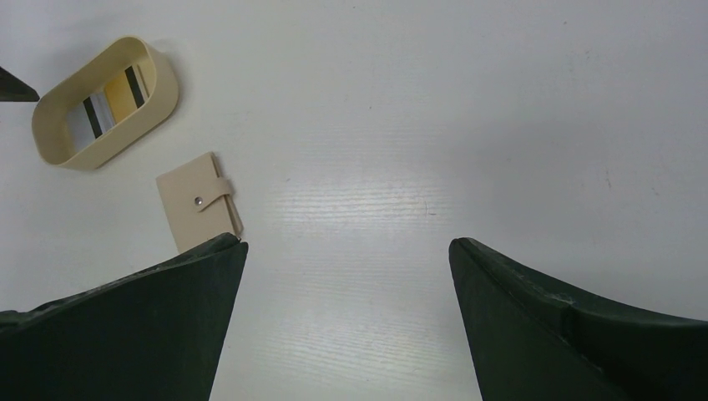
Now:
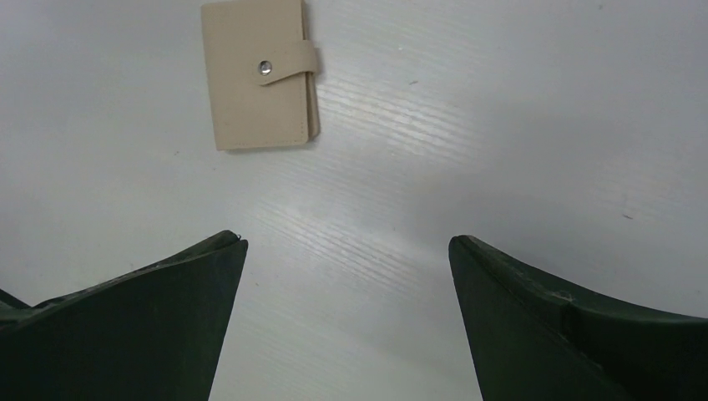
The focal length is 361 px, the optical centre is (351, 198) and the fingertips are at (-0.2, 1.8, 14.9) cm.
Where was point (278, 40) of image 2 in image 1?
[202, 182]
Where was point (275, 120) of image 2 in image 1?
[212, 230]
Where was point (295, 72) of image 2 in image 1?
[217, 197]
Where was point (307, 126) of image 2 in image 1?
[232, 226]
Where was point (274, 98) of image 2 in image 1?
[207, 216]
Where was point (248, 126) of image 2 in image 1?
[197, 239]
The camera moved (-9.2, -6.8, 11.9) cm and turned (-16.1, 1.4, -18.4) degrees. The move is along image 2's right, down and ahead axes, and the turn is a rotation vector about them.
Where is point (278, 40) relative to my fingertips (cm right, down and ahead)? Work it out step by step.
In image 1: (202, 182)
Lens distortion: small
Corrected for the turn = (202, 182) rotated by (16.1, -1.4, 18.4) degrees = (211, 24)
Disparity in x = 211 - 278 = -67 px
Pixels from centre = 211 - 351 = -140 px
Depth = (focal length × move right - pixels from centre × move ahead) / disparity = (361 × (-9.2) - (-140) × 11.9) / (-67) = (-3321.2 - (-1666)) / (-67) = -1655.2 / (-67) = 24.7 cm
Right of the camera = (x - centre x) × depth / focal length = (278 - 351) × 24.7 / 361 = -5.0 cm
Down from the camera = (y - centre y) × depth / focal length = (40 - 198) × 24.7 / 361 = -10.8 cm
From the fingertips = (right, down, depth) - fingertips = (-5.0, -10.8, 24.7) - (-0.2, 1.8, 14.9) = (-4.8, -12.6, 9.8) cm
Between the fingers? no
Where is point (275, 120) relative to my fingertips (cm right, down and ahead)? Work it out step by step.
In image 1: (212, 230)
Lens distortion: small
Corrected for the turn = (212, 230) rotated by (16.1, -1.4, 18.4) degrees = (211, 80)
Disparity in x = 211 - 275 = -64 px
Pixels from centre = 211 - 351 = -140 px
Depth = (focal length × move right - pixels from centre × move ahead) / disparity = (361 × (-9.2) - (-140) × 11.9) / (-64) = (-3321.2 - (-1666)) / (-64) = -1655.2 / (-64) = 25.9 cm
Right of the camera = (x - centre x) × depth / focal length = (275 - 351) × 25.9 / 361 = -5.5 cm
Down from the camera = (y - centre y) × depth / focal length = (120 - 198) × 25.9 / 361 = -5.6 cm
From the fingertips = (right, down, depth) - fingertips = (-5.5, -5.6, 25.9) - (-0.2, 1.8, 14.9) = (-5.3, -7.4, 11.0) cm
Between the fingers? no
